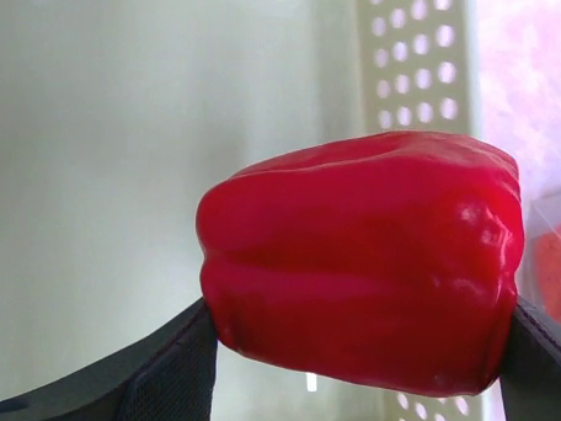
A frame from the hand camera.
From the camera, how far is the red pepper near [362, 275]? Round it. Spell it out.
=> twelve centimetres
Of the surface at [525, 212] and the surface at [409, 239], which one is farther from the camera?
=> the surface at [525, 212]
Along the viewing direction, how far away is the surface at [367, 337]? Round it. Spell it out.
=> twelve centimetres
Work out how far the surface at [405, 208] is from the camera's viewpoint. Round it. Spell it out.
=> eleven centimetres
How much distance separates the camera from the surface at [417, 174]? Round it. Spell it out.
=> twelve centimetres
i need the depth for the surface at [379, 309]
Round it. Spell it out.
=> twelve centimetres
